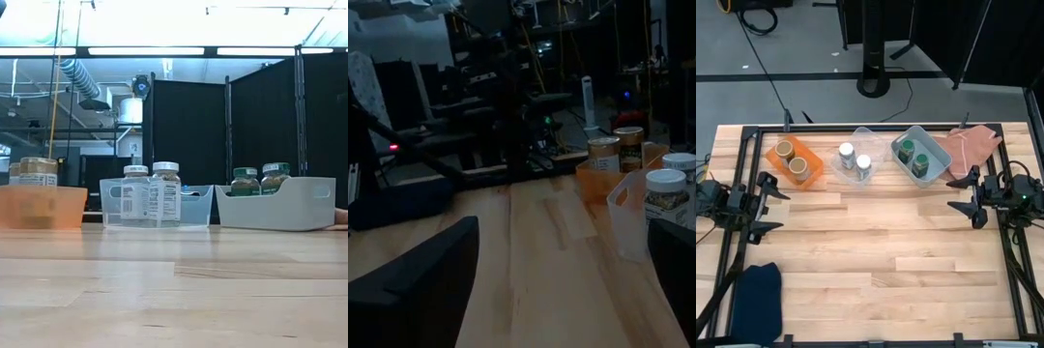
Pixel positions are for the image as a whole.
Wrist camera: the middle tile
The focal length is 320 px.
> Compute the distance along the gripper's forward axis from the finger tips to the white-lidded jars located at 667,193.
0.229 meters.
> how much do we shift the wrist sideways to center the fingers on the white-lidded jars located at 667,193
0.134 meters right, roughly.
